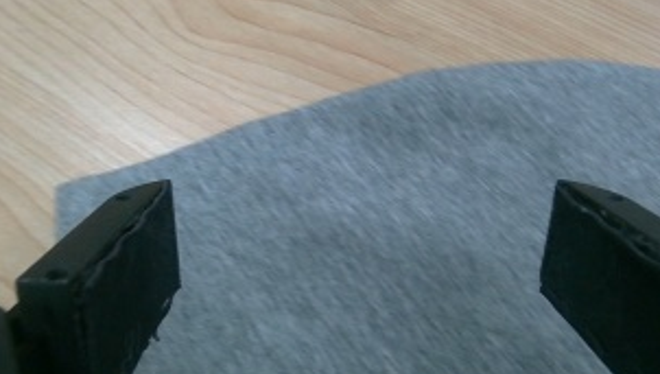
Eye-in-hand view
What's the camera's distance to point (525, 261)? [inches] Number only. 5.2
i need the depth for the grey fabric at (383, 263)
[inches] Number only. 5.1
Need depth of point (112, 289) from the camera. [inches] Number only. 2.7
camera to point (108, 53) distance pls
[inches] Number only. 6.4
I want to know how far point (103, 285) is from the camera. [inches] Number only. 2.6
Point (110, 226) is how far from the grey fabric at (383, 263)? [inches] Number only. 3.0
